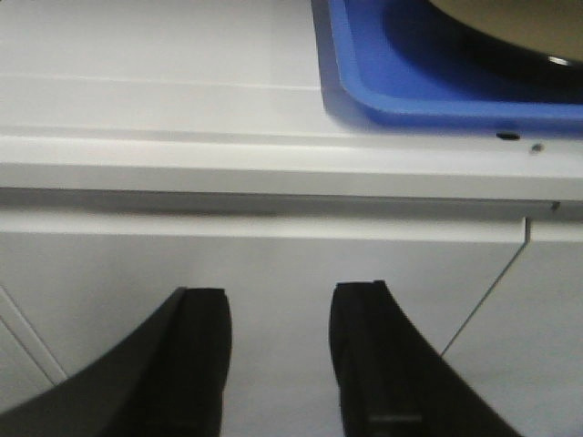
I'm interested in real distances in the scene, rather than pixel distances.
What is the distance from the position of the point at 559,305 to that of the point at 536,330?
0.152 ft

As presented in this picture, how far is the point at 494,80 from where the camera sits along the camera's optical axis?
0.37m

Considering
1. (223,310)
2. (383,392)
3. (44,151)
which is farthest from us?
(44,151)

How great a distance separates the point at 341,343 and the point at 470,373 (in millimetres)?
521

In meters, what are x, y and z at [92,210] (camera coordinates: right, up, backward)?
(-0.135, -0.008, -0.324)

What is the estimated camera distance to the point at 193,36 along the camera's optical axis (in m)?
0.39

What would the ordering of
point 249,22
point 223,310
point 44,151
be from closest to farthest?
point 223,310 → point 44,151 → point 249,22

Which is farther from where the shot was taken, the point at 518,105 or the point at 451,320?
the point at 451,320

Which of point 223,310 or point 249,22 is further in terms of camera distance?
point 249,22

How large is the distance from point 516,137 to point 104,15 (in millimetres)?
369

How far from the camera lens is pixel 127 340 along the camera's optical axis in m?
0.08

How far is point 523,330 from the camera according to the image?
0.47 meters

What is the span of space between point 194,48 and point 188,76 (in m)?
0.04

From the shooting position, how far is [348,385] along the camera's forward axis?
8.6 centimetres

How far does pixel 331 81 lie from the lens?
356mm

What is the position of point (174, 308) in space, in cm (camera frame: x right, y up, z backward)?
(-2.3, -2.3, -9.6)

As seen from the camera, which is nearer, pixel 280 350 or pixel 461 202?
pixel 461 202

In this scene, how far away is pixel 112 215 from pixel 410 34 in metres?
0.30

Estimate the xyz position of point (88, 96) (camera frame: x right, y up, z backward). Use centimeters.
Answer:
(-14.2, 7.6, -33.5)

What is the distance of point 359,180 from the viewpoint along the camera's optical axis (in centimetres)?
30.4

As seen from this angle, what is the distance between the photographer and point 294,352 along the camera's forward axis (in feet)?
1.52

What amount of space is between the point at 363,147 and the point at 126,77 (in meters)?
0.19

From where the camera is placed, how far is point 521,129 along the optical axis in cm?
31.7
